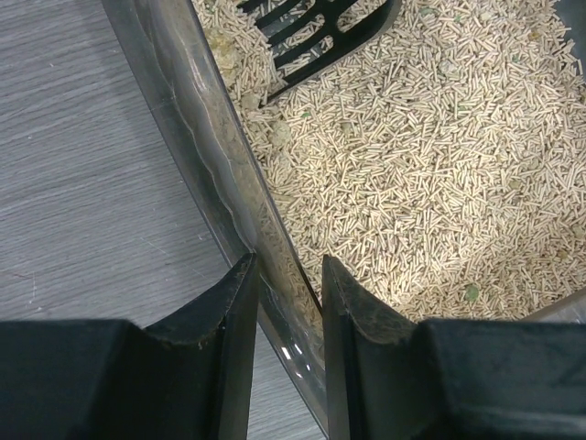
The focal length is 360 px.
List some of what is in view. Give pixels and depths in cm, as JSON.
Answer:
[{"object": "litter", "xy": [430, 165], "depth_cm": 20.5}]

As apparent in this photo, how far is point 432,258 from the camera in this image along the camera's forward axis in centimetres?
21.0

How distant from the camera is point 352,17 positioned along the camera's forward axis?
0.651 ft

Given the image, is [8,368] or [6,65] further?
[6,65]

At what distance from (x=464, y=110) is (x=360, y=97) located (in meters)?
0.061

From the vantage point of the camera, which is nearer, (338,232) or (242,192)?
(242,192)

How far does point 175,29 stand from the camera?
0.113 metres

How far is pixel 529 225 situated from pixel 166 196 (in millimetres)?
222

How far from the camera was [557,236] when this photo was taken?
220 millimetres

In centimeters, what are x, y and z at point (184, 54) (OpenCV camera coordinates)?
(-3.5, -5.4, 11.5)

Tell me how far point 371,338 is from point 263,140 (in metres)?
0.159

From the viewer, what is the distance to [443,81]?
200mm

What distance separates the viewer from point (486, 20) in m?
0.204

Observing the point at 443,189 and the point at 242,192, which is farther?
the point at 443,189

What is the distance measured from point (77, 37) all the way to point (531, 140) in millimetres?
272

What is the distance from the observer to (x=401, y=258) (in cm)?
20.8

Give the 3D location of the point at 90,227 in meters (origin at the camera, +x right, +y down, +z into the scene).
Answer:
(-0.120, 0.003, 0.209)

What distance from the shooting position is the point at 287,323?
0.469 feet
